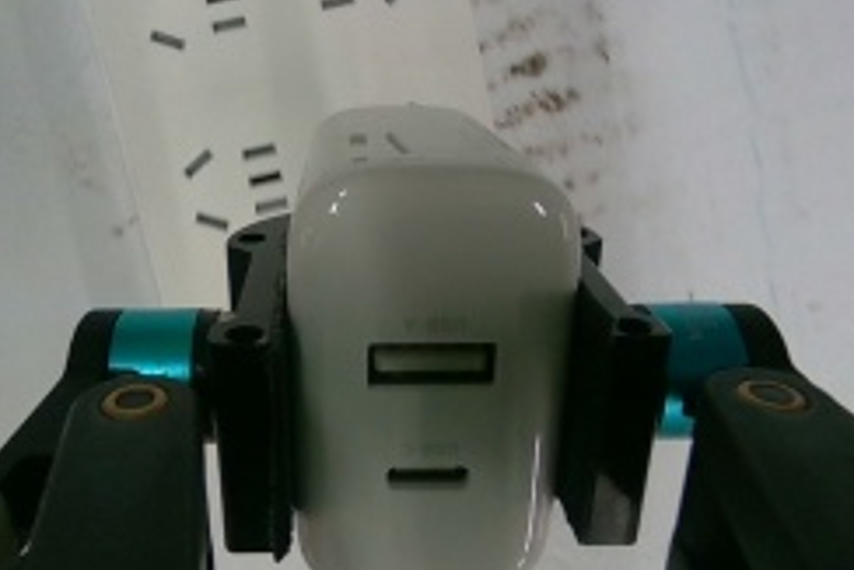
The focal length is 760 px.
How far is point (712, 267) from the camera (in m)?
0.219
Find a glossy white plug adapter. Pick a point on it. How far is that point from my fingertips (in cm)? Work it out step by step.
Where the fingertips would meet: at (391, 323), depth ≈ 11.2 cm
Glossy white plug adapter: at (432, 257), depth ≈ 8.4 cm
Ahead = object depth − fingertip depth = 8.4 − 11.2 = -2.8 cm
Right of the fingertips ≈ 0.2 cm
Down from the fingertips ≈ -0.9 cm
Distance = √(ahead² + right² + down²) = √((-2.8)² + 0.2² + (-0.9)²) = 2.9 cm
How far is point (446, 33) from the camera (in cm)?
17.5
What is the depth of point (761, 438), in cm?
6.8
